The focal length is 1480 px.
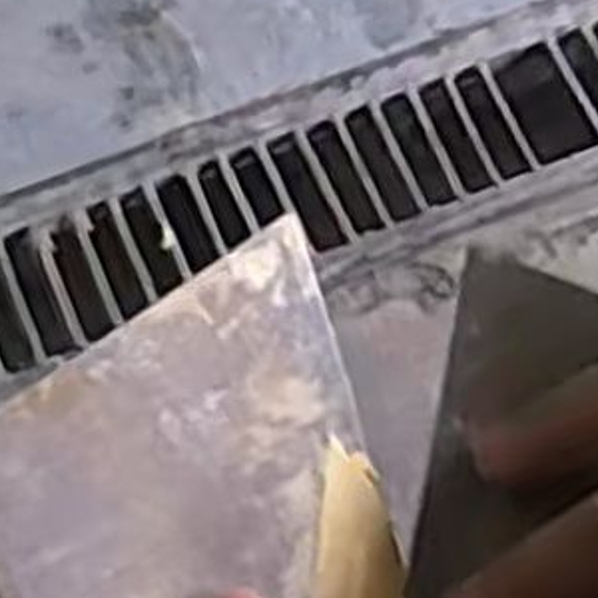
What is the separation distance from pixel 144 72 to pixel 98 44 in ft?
0.240

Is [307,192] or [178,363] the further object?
[307,192]

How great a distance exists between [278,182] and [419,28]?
0.297 metres

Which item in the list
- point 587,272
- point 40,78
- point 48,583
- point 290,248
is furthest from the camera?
point 40,78

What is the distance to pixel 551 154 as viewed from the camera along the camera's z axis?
191.0 cm

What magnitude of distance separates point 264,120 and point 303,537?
1.606m

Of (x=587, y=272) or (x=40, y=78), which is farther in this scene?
(x=40, y=78)

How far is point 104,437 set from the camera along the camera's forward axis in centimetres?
29.7

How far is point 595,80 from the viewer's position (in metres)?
1.948

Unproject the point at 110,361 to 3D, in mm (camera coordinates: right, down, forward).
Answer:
(-38, 13, 300)

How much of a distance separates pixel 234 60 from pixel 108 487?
1.701m

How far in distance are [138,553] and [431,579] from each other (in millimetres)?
86

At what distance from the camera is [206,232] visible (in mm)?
1821

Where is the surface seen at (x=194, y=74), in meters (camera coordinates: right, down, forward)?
(-0.135, -0.290, 1.959)

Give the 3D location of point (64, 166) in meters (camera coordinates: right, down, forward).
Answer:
(-0.295, -0.166, 1.903)

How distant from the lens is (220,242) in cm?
180.5

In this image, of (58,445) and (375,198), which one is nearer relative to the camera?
(58,445)

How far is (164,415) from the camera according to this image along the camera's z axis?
1.010 feet

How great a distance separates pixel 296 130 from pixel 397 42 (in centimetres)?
18.9

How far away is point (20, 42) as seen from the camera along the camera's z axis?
197.4 cm

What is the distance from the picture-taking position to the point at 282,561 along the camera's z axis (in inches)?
12.78

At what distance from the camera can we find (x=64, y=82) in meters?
1.955

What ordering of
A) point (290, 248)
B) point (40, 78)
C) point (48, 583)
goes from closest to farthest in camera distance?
point (48, 583), point (290, 248), point (40, 78)
